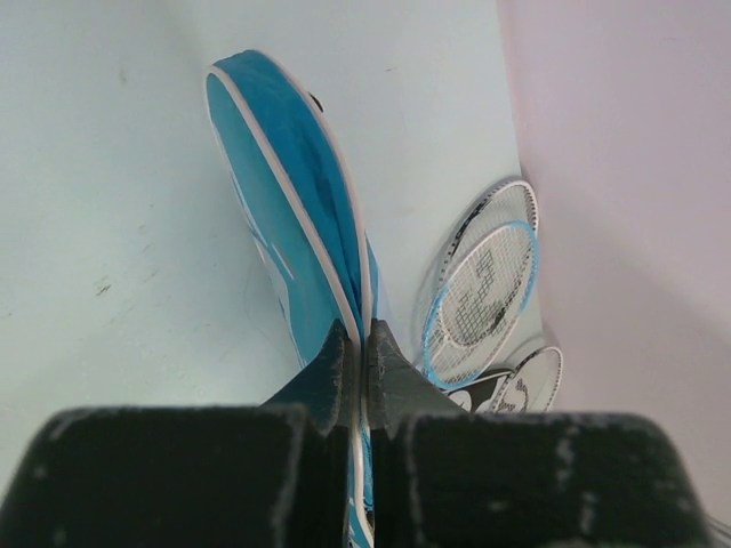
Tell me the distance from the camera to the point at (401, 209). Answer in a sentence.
The distance between the lens and the point at (401, 209) is 45.2 centimetres.
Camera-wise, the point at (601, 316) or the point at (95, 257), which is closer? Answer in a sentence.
Out of the point at (601, 316) and the point at (95, 257), closest to the camera is the point at (95, 257).
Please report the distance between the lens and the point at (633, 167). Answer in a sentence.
Along the camera's viewing axis, the point at (633, 167) is 49.7 centimetres out.
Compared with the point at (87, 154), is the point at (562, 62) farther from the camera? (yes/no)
Yes.
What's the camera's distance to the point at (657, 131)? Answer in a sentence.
From the viewpoint of this photo, the point at (657, 131) is 45.5 centimetres away.
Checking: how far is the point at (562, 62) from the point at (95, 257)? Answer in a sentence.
distance from the point at (562, 62) to the point at (95, 257) is roughly 47.6 centimetres
